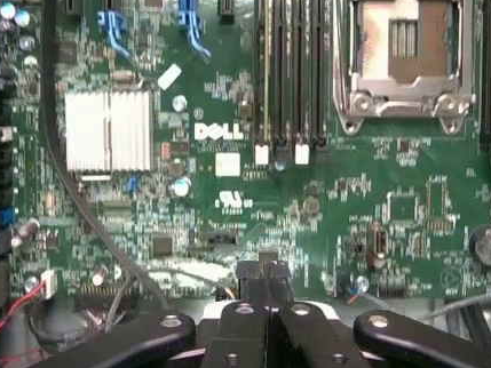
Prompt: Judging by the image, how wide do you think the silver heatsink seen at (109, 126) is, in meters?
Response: 0.045 m wide.

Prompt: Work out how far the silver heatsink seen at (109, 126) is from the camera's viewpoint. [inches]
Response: It's about 9.3 in away.

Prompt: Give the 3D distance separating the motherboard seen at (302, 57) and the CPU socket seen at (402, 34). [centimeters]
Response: 5.5 cm

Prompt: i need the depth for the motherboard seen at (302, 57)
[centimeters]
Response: Maybe 24.2 cm.

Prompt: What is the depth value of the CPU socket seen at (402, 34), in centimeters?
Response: About 24.2 cm from the camera.

